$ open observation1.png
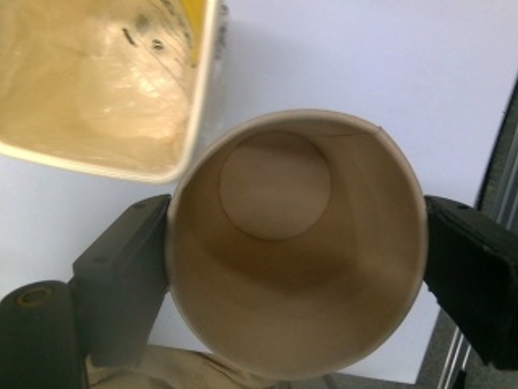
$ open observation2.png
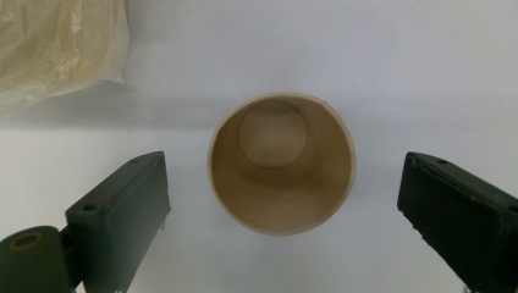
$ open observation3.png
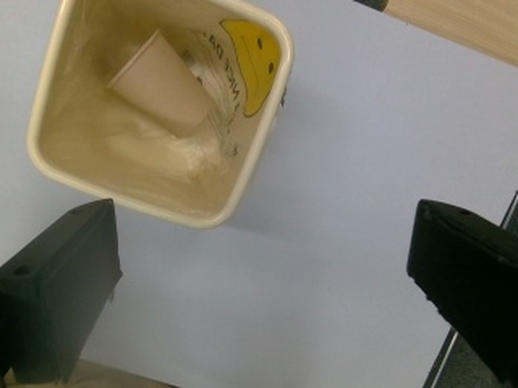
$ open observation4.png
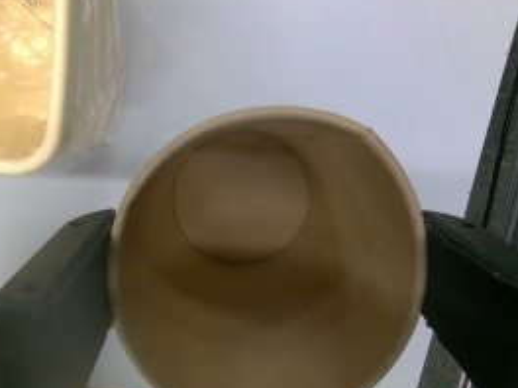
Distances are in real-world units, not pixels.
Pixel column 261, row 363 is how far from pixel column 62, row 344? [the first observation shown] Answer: 4.9cm.
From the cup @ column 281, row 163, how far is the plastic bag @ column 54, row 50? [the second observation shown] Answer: 15.7cm.
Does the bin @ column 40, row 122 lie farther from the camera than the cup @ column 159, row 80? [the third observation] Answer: No.
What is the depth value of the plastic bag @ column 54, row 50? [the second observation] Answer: 11.0cm.
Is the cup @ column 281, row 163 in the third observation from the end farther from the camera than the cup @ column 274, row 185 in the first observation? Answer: Yes.
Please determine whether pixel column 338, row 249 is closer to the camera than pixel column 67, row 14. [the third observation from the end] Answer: No.
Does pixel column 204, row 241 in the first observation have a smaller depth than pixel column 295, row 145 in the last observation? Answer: Yes.
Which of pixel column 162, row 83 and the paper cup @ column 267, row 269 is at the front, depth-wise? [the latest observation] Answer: The paper cup @ column 267, row 269.
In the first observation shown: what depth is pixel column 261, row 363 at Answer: 8.7cm.
